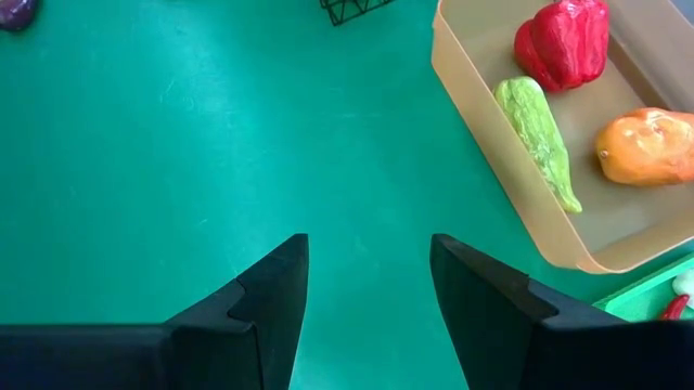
For a loop over y counting up from 0 in top-left-origin pixel coordinates, which is reached first, the red pepper at [564, 43] or the cucumber at [538, 137]?
Answer:
the red pepper
Suppose the image is rotated 180 degrees. Which of the cucumber at [538, 137] or the red pepper at [564, 43] would end up nearer the top edge?
Answer:
the cucumber
